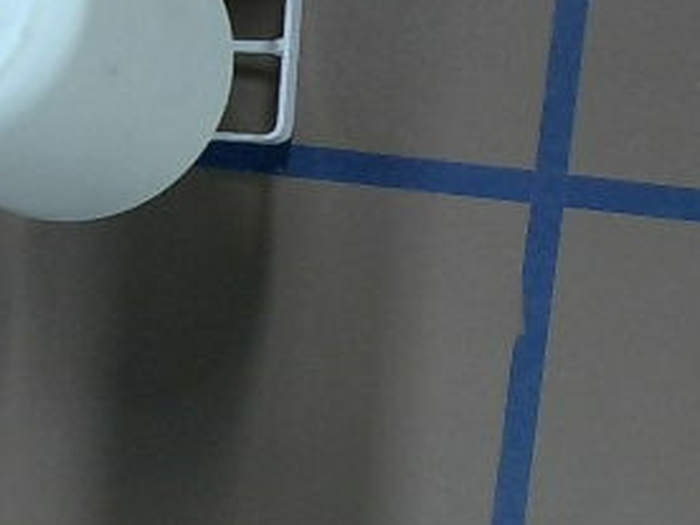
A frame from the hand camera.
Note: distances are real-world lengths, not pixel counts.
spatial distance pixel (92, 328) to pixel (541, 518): 15 cm
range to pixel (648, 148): 34 cm
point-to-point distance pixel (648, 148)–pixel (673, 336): 6 cm
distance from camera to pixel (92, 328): 37 cm
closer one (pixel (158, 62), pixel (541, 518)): Pixel (158, 62)
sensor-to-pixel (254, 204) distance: 36 cm
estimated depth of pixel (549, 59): 34 cm
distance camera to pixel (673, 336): 34 cm
